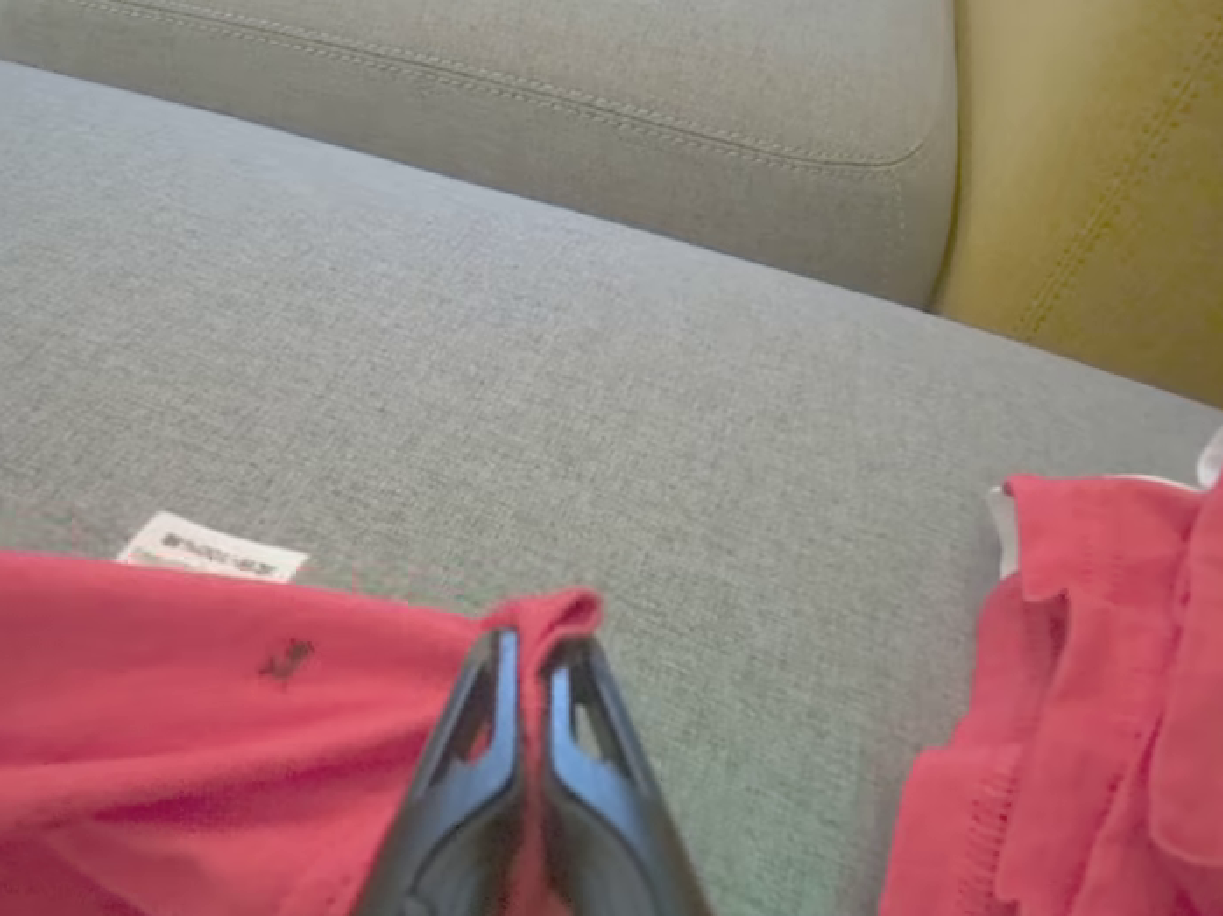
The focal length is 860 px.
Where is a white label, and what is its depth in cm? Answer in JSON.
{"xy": [174, 543], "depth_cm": 17.6}
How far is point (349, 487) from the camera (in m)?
0.19
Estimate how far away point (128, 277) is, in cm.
22.9
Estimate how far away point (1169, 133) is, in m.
0.32
